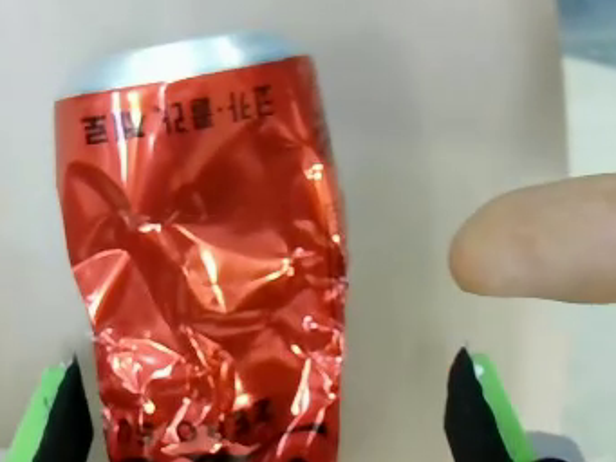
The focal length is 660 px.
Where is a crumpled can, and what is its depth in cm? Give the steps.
Location: (205, 298)
Edge pixels: (94, 339), (343, 305)
Size in pixels = sqrt((343 - 94)**2 + (339 - 305)**2) = 251 px
Real size ~ 4.5 cm
Distance from the camera = focal length * real size / size in pixels = 660 * 4.5 / 251 = 11.8 cm
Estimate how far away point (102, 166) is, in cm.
10.8
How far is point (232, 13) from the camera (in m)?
0.151
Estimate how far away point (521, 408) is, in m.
0.170
